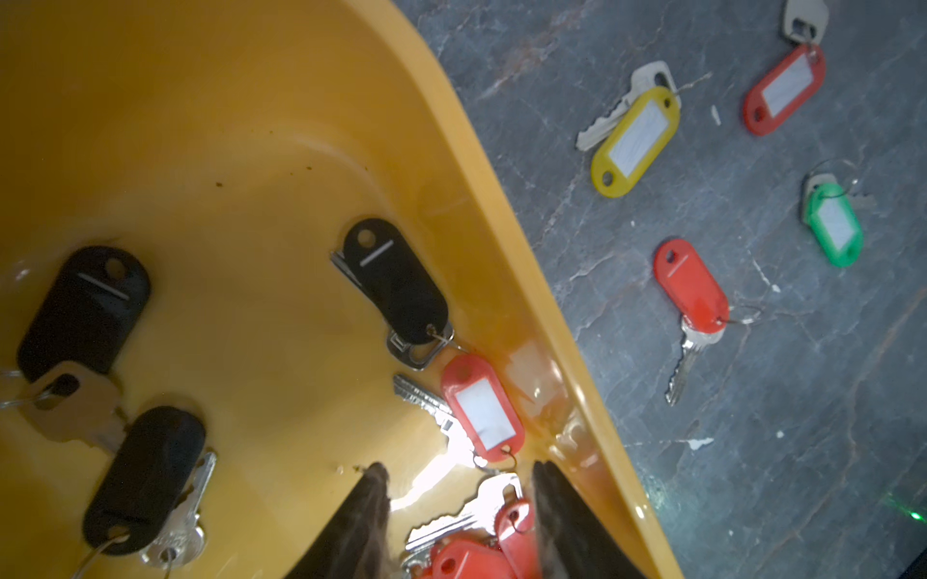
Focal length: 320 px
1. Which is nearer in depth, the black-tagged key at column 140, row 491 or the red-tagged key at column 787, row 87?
The black-tagged key.
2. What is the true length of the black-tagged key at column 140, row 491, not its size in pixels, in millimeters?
Approximately 51 millimeters.
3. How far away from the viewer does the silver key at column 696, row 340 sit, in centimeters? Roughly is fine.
Approximately 16 centimeters.
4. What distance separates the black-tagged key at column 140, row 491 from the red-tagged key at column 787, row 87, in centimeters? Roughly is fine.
Approximately 31 centimeters.
